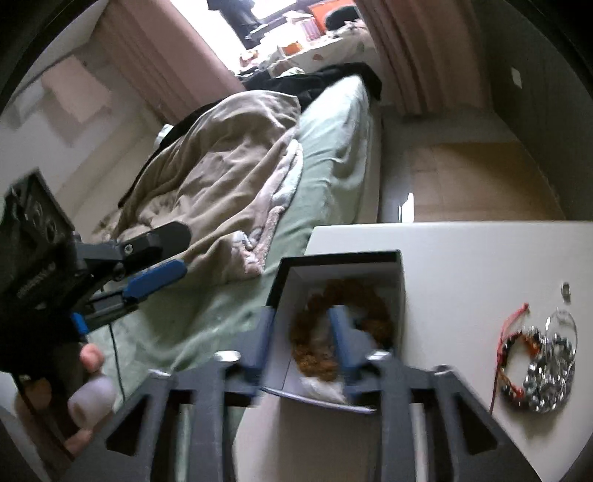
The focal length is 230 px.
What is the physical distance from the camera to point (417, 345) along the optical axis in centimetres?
16.0

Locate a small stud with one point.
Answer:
(566, 288)

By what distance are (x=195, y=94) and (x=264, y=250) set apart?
1.871 meters

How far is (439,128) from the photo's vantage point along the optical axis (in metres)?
0.982

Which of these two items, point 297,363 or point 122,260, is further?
point 297,363

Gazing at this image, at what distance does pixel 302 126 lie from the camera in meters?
0.578

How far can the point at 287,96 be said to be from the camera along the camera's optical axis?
53.0cm

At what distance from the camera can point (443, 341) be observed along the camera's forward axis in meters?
0.150

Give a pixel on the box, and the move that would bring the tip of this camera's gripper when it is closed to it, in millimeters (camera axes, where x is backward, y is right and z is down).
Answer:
(341, 255), offset (-52, 33, -36)

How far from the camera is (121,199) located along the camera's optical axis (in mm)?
693

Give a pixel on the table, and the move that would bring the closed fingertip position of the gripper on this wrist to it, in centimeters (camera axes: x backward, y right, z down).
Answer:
[463, 259], offset (-4.8, 15.5, -3.2)

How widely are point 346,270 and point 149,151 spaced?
7.514 feet

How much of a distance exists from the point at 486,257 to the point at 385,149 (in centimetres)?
111.9

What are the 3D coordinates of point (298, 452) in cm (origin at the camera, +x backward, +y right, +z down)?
(-14.3, -0.1, 17.0)

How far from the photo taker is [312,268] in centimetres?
20.0

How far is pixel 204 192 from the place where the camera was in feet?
1.358

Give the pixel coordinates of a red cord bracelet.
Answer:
[515,333]

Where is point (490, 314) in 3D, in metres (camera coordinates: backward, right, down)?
(-0.138, 0.161, 0.050)

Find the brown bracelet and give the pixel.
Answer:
[315, 333]

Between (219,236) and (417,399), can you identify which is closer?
(417,399)

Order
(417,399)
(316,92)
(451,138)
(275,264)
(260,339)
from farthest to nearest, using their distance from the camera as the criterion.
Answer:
(451,138), (316,92), (275,264), (260,339), (417,399)

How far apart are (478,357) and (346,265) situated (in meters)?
0.139
